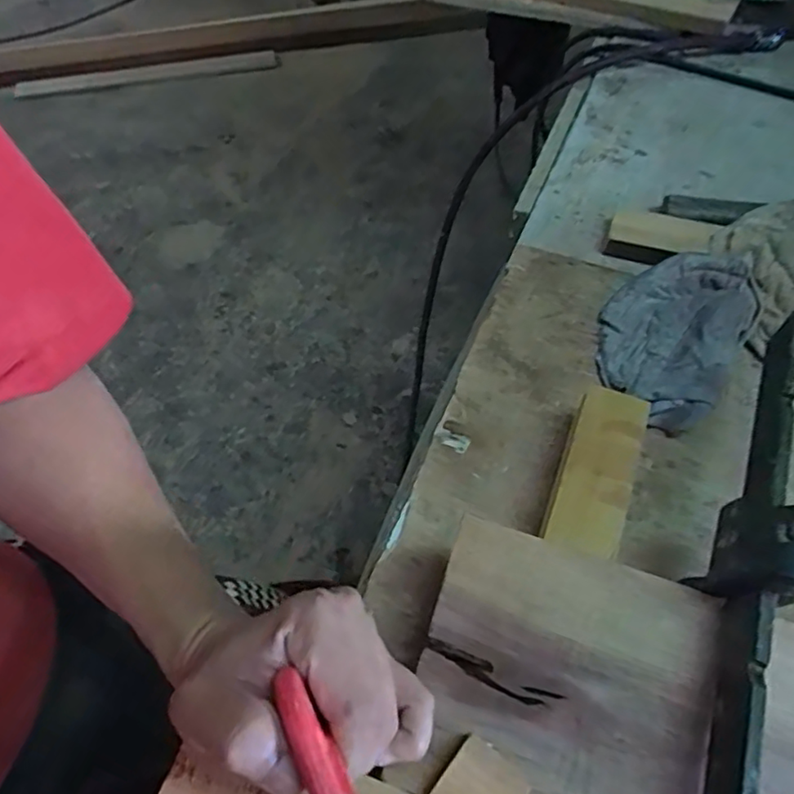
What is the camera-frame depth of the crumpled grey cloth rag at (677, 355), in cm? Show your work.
Edge pixels: (676, 254), (676, 435)
Real span parallel to the image plane: about 14.9 cm
Span in pixels = 435 - 254 = 181 px
Focal length: about 610 px
Depth = focal length * real span / span in pixels = 610 * 14.9 / 181 = 50.2 cm
